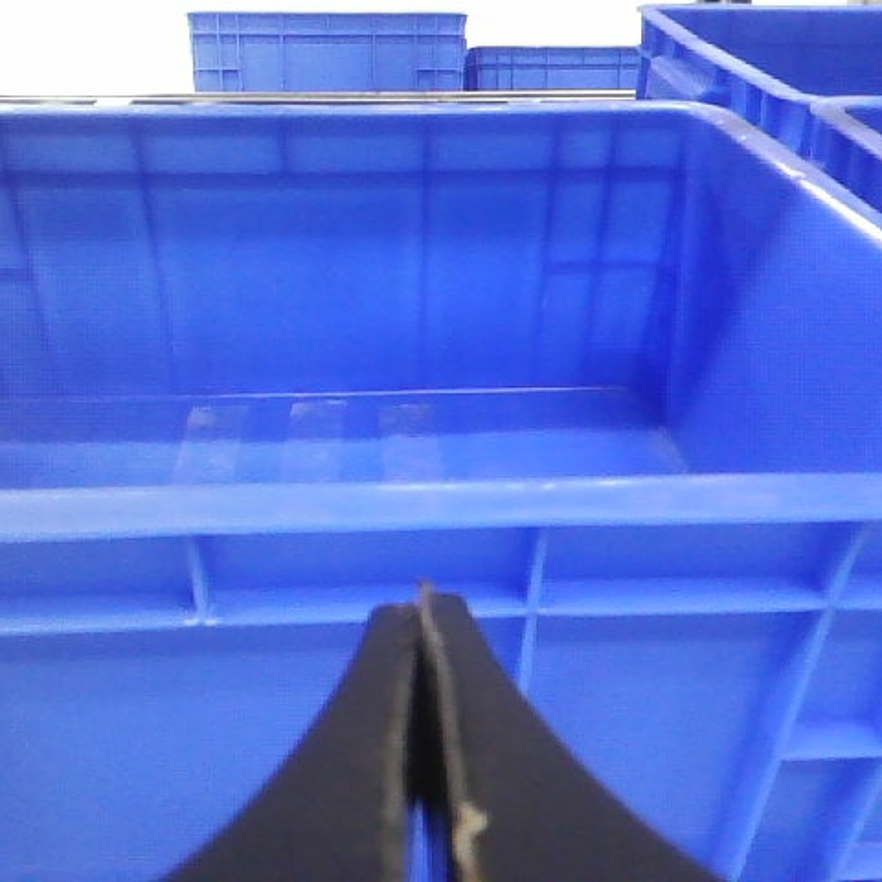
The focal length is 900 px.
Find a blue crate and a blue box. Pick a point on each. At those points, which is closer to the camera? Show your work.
Blue crate: at (243, 50), depth ≈ 105.8 cm
Blue box: at (805, 56), depth ≈ 64.9 cm
Depths: 64.9 < 105.8
Closer to the camera: blue box
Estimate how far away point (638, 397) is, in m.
0.471
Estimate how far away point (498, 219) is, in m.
0.429
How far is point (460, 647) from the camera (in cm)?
9.8
